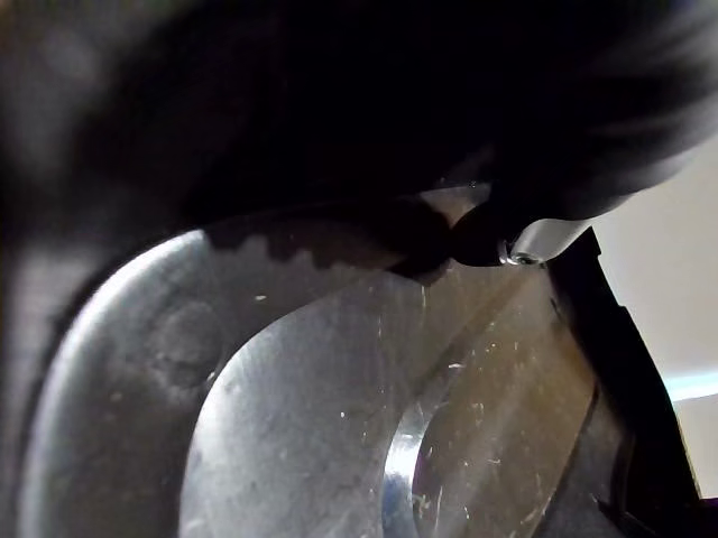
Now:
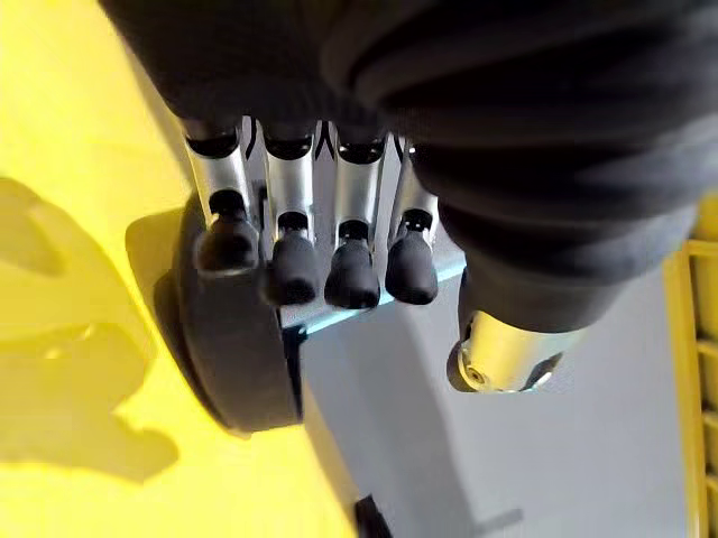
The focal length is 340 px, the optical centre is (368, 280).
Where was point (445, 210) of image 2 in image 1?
on the gripper
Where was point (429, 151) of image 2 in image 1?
on the gripper
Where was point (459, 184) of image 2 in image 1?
on the gripper
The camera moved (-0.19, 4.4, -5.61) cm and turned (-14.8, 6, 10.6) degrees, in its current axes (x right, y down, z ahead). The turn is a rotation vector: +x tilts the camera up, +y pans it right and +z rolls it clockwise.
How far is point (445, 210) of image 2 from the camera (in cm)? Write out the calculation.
Match in image 1: it moves with the camera, so can't triangulate
Depth ≈ 8.6 cm
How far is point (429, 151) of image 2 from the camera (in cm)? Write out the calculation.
Match in image 1: it moves with the camera, so can't triangulate
Depth ≈ 7.1 cm
